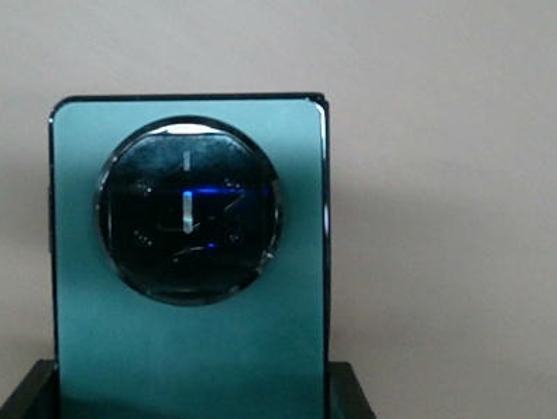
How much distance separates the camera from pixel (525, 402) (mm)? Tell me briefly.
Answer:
Estimated at 228 mm.
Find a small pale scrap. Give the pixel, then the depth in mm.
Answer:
The camera can't see the small pale scrap from here.
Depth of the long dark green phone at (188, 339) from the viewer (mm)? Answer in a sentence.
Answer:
Its depth is about 133 mm.
